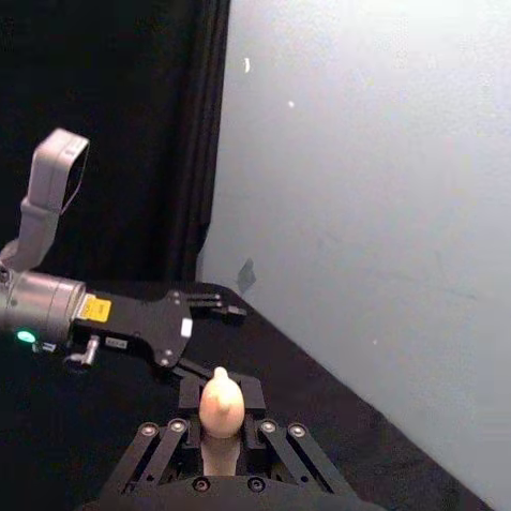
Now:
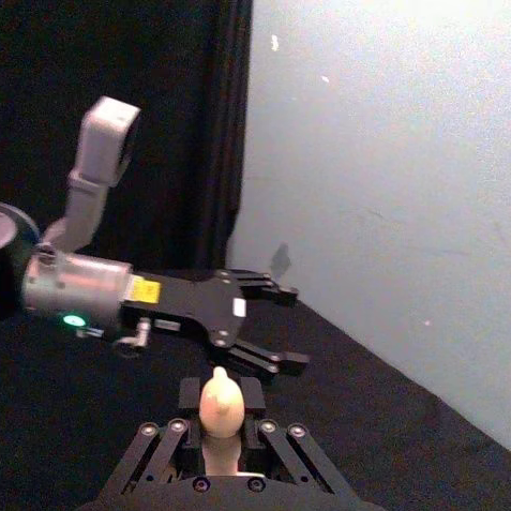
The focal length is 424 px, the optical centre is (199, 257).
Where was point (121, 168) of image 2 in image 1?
[70, 197]
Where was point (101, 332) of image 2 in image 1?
[54, 347]
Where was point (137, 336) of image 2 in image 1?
[86, 354]
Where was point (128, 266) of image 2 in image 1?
[80, 284]
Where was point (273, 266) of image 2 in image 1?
[239, 281]
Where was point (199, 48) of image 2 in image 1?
[174, 66]
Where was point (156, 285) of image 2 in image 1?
[108, 304]
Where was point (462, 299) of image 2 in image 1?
[405, 321]
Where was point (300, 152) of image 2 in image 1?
[266, 173]
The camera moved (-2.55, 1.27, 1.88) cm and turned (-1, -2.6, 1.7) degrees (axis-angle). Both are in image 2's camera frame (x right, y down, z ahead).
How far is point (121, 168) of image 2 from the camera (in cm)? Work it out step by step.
Same point in image 1: (70, 197)
Lens distortion: small
With the camera's turn undone = (70, 197) rotated by (1, 2.6, -1.7) degrees = (89, 194)
Shift in x = 89 - 121 = -32 px
Pixels from centre = 89 - 199 = -110 px
Depth = (focal length × move right - pixels from centre × move ahead) / shift = (424 × (-2.55) - (-110) × 1.88) / (-32) = (-1081.2 - (-206.8)) / (-32) = -874.4 / (-32) = 27.3 cm
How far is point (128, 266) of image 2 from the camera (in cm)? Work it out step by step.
Same point in image 1: (80, 284)
Lens distortion: small
With the camera's turn undone = (80, 284) rotated by (1, 2.6, -1.7) degrees = (101, 279)
Shift in x = 101 - 128 = -27 px
Pixels from centre = 101 - 199 = -98 px
Depth = (focal length × move right - pixels from centre × move ahead) / shift = (424 × (-2.55) - (-98) × 1.88) / (-27) = (-1081.2 - (-184.24)) / (-27) = -896.96 / (-27) = 33.2 cm
